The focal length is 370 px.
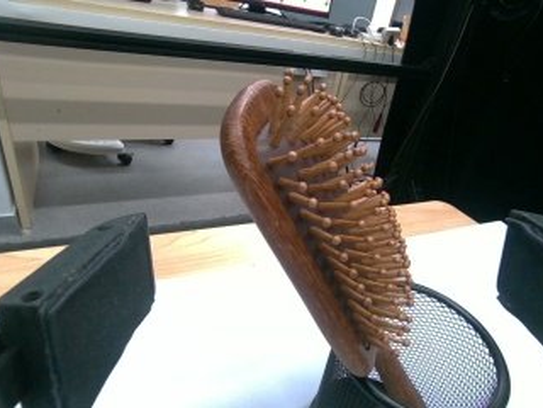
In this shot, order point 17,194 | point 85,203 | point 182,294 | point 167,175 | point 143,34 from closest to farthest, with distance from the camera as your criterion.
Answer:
1. point 182,294
2. point 143,34
3. point 17,194
4. point 85,203
5. point 167,175

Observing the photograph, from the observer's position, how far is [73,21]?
102.5 cm

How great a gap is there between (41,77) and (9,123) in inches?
7.00

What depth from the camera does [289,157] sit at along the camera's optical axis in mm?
120

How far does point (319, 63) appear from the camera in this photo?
1093mm

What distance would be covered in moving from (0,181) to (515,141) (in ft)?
5.619

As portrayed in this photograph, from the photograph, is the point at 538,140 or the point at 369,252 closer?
the point at 369,252

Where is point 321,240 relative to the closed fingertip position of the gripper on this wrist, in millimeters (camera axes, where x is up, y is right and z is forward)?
(-5, 3, 13)

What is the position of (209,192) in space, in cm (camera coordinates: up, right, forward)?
(5.1, -28.5, 172.8)

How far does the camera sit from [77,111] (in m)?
1.204

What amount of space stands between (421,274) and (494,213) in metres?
1.163

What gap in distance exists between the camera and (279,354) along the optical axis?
28.4cm

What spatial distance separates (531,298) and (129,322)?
0.090 m

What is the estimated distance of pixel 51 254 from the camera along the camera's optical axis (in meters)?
0.369

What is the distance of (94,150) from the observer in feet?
5.761

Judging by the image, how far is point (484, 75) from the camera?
1.268 meters

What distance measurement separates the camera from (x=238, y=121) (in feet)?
0.377

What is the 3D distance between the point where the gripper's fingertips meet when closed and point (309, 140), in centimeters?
3.4

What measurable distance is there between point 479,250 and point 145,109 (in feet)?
3.777

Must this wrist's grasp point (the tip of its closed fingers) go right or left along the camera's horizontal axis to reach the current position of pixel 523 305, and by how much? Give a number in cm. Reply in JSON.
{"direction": "right", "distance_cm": 4.4}

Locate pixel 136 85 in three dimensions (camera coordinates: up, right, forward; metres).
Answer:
(0.388, -0.442, 1.229)

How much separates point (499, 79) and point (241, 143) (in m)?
1.478

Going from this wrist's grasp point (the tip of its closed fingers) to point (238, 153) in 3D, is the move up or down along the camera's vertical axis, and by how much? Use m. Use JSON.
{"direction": "up", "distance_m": 0.022}

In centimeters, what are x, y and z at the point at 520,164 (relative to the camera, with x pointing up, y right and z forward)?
(13.8, 86.4, 123.4)

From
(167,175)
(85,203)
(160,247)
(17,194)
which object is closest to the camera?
(160,247)

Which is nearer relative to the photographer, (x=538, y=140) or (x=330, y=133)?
(x=330, y=133)
